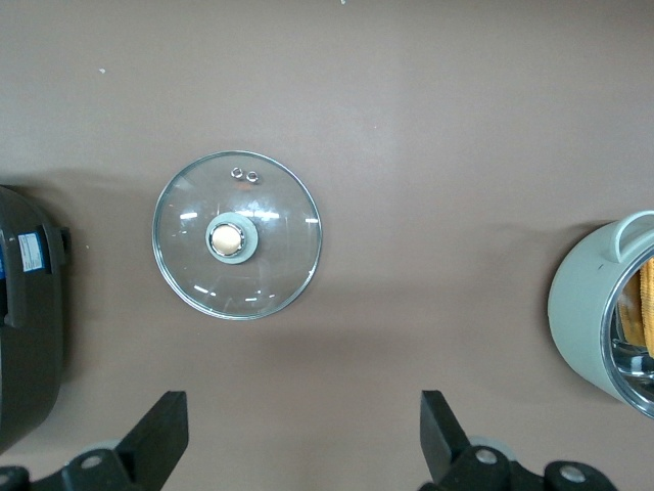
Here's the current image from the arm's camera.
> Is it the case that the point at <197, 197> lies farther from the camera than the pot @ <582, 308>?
yes
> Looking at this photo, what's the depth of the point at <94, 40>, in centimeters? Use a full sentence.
The range from the camera to the point at <94, 40> is 52.6 cm.
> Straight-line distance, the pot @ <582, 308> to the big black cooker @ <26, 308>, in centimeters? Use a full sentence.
The vector from the pot @ <582, 308> to the big black cooker @ <26, 308> has a length of 65.3 cm.
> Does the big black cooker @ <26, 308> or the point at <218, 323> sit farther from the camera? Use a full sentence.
Of the big black cooker @ <26, 308> and the point at <218, 323>, the one sitting further away is the point at <218, 323>.
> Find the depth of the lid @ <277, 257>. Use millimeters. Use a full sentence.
From the lens, the lid @ <277, 257> is about 559 mm away.
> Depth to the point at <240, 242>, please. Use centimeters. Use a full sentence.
Measured from the camera, the point at <240, 242> is 50.4 cm away.
